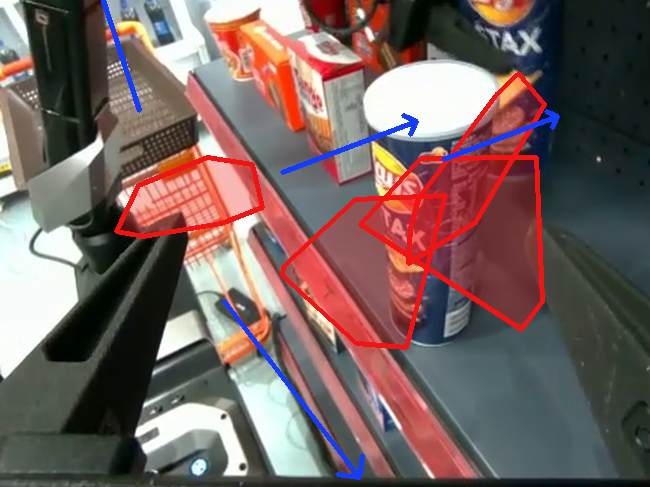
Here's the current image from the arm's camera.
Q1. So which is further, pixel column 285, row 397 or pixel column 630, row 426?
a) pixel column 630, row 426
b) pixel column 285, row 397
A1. b

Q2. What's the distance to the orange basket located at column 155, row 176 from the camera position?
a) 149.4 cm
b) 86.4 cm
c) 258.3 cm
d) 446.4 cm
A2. b

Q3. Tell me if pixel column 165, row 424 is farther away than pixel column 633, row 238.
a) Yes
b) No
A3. a

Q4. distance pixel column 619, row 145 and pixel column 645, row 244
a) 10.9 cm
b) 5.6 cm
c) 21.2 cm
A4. a

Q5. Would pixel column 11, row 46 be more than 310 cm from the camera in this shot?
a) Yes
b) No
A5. b

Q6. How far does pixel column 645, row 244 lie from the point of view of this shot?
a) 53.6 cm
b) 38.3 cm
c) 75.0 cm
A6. b

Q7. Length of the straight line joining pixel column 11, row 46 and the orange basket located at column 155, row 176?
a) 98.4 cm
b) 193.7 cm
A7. b

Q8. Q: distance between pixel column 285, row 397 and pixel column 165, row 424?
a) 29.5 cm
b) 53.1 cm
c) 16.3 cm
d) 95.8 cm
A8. d

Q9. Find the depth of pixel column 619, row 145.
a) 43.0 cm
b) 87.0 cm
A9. a

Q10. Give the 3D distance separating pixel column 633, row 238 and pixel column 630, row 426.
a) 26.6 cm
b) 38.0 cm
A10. b

